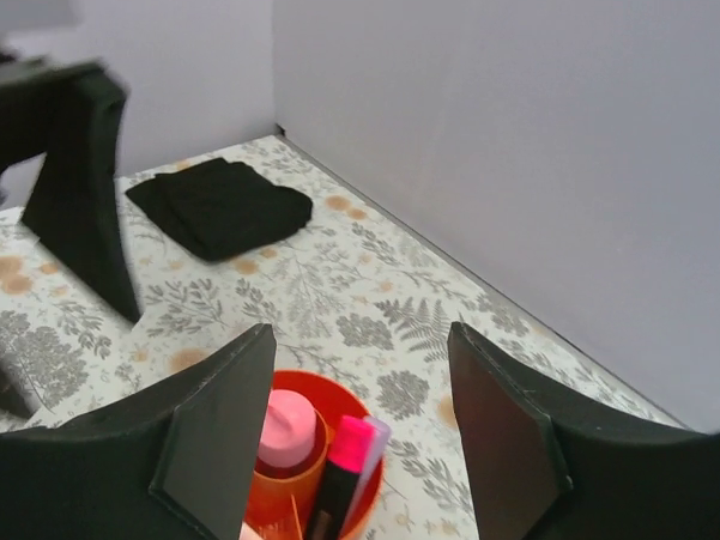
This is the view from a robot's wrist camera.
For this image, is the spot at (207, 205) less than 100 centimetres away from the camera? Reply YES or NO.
YES

